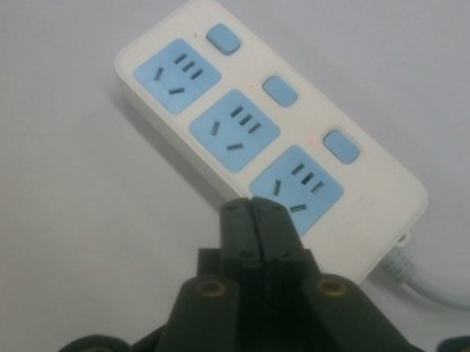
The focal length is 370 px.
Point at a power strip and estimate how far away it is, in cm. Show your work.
Position in the image: (266, 139)
Edge pixels: (146, 32), (389, 249)
Size in the image = sqrt((389 - 146)^2 + (249 - 32)^2) = 326 px
Actual size ≈ 16.6 cm
Depth = focal length * actual size / size in the image = 370 * 16.6 / 326 = 18.8 cm
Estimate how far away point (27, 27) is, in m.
0.227
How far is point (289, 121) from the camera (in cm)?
18.6
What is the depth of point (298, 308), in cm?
7.5
